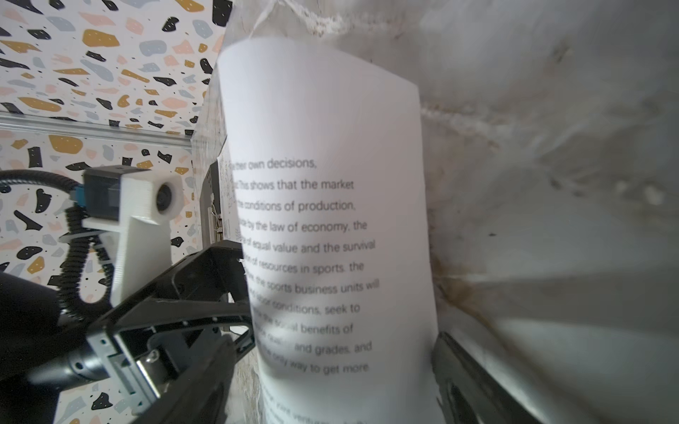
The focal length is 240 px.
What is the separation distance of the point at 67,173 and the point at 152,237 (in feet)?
2.619

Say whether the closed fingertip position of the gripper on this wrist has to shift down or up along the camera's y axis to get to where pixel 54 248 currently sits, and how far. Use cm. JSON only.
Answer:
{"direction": "down", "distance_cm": 4.6}

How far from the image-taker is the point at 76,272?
173mm

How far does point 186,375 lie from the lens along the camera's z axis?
71 mm

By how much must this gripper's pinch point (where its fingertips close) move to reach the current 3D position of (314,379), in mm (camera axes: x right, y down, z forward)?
(-6, 5, -12)

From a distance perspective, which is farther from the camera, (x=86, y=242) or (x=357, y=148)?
(x=86, y=242)

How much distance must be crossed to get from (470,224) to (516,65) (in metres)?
0.057

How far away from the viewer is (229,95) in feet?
0.258

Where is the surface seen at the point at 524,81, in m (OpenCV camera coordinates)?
(0.066, -0.042, 0.083)

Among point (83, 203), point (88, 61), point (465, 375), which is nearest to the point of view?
point (465, 375)

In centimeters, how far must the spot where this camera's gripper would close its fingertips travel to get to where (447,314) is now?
5.4

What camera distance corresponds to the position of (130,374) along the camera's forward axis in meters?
0.134

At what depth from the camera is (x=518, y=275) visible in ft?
0.280

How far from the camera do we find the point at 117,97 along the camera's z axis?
0.595 meters

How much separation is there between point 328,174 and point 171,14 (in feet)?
1.761

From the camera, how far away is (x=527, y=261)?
0.273ft

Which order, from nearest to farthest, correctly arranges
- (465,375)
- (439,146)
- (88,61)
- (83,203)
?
(465,375)
(439,146)
(83,203)
(88,61)

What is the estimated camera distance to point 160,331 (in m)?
0.132

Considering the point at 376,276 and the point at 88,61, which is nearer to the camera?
the point at 376,276

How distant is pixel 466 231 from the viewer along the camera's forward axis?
99 millimetres

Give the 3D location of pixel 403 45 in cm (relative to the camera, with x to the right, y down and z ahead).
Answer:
(3.5, -7.9, 12.2)

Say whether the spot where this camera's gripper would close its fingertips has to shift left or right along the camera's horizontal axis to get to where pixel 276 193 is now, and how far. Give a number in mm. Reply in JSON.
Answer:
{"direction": "left", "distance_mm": 18}

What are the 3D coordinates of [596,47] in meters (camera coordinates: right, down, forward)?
(0.077, -0.044, 0.069)

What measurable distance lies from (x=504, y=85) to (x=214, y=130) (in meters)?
0.522

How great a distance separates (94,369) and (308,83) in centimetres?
23.5

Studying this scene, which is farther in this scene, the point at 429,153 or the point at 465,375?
the point at 429,153

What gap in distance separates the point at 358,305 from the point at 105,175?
0.571 feet
